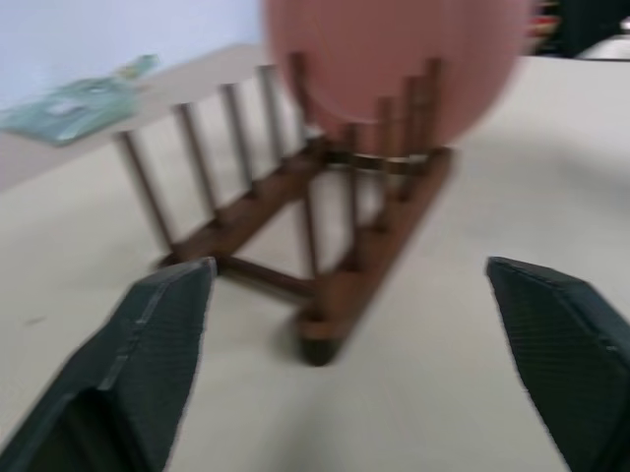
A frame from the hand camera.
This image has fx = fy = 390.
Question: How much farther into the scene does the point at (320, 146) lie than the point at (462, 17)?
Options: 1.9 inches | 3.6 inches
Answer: 3.6 inches

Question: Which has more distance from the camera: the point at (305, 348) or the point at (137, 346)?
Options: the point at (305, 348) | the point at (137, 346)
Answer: the point at (305, 348)

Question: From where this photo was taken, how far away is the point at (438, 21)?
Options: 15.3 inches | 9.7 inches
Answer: 9.7 inches

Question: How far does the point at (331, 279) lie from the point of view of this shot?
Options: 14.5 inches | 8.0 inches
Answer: 8.0 inches

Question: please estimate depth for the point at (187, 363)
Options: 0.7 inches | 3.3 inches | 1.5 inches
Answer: 3.3 inches

